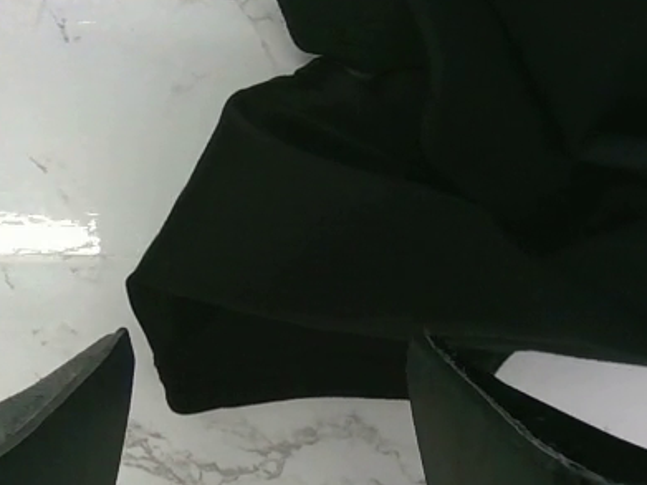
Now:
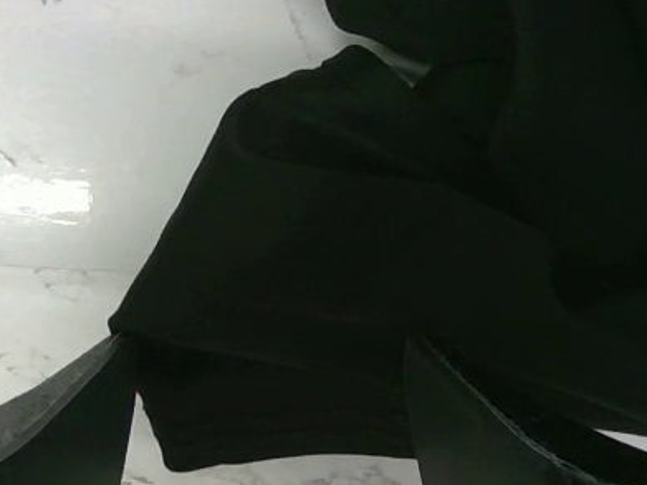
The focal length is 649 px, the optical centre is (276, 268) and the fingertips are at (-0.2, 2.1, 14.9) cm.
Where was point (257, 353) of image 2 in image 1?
[249, 308]
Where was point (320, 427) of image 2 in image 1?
[303, 374]
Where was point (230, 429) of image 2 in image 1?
[230, 380]
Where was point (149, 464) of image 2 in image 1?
[161, 419]
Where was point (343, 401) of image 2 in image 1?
[321, 349]
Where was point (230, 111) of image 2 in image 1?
[229, 104]
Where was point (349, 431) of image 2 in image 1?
[328, 376]
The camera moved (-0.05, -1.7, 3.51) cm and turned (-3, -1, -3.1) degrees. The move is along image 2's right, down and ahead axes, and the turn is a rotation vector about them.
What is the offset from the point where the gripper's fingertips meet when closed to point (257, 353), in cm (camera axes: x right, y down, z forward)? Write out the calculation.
Same point in image 1: (249, 308)
Lens distortion: small
With the camera's turn undone = (249, 308) rotated by (3, 1, 3.1) degrees = (259, 273)
Parallax in y = 273 - 353 = -80 px
Pixels from centre = 273 - 268 = 5 px
Depth = (focal length * move down - pixels from centre * move ahead) / parallax = (649 * (-1.7) - 5 * 3.51) / (-80) = (-1103.3 - 17.55) / (-80) = -1120.85 / (-80) = 14.0 cm
Right of the camera = (x - centre x) * depth / focal length = (257 - 276) * 14.0 / 649 = -0.4 cm
Down from the camera = (y - centre y) * depth / focal length = (353 - 268) * 14.0 / 649 = 1.8 cm
From the fingertips = (right, down, depth) - fingertips = (-0.4, 1.8, 14.0) - (-0.2, 2.1, 14.9) = (-0.2, -0.3, -0.9) cm
Between the fingers? yes
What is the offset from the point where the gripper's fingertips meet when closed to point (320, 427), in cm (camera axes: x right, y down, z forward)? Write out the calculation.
Same point in image 1: (303, 374)
Lens distortion: small
With the camera's turn undone = (303, 374) rotated by (3, 1, 3.1) degrees = (309, 341)
Parallax in y = 341 - 427 = -86 px
Pixels from centre = 341 - 268 = 73 px
Depth = (focal length * move down - pixels from centre * move ahead) / parallax = (649 * (-1.7) - 73 * 3.51) / (-86) = (-1103.3 - 256.23) / (-86) = -1359.53 / (-86) = 15.8 cm
Right of the camera = (x - centre x) * depth / focal length = (320 - 276) * 15.8 / 649 = 1.1 cm
Down from the camera = (y - centre y) * depth / focal length = (427 - 268) * 15.8 / 649 = 3.9 cm
From the fingertips = (right, down, depth) - fingertips = (1.1, 3.9, 15.8) - (-0.2, 2.1, 14.9) = (1.3, 1.8, 0.9) cm
Between the fingers? no
